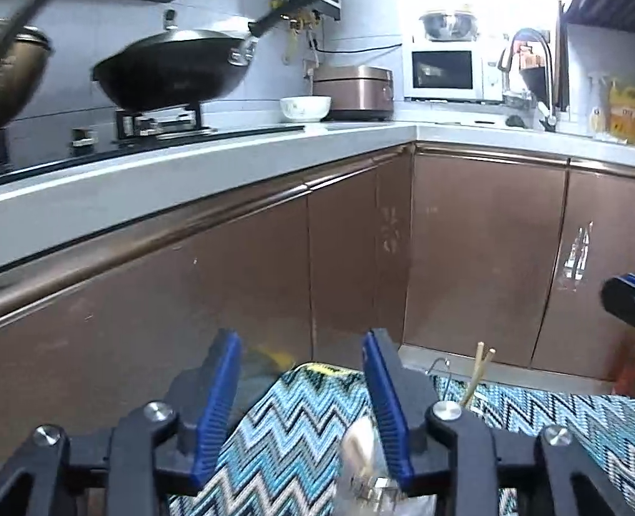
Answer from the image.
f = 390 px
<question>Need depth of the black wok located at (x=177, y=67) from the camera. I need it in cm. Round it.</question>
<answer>53 centimeters</answer>
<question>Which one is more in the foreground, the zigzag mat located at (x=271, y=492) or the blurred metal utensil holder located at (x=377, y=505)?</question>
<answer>The blurred metal utensil holder</answer>
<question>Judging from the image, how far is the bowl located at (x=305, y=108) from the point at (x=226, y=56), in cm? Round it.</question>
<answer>68 centimeters</answer>
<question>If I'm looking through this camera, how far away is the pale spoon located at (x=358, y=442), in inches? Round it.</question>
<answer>10 inches</answer>
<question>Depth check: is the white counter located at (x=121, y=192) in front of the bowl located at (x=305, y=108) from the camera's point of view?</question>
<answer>Yes</answer>
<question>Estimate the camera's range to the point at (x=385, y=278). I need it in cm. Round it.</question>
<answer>96 centimeters</answer>
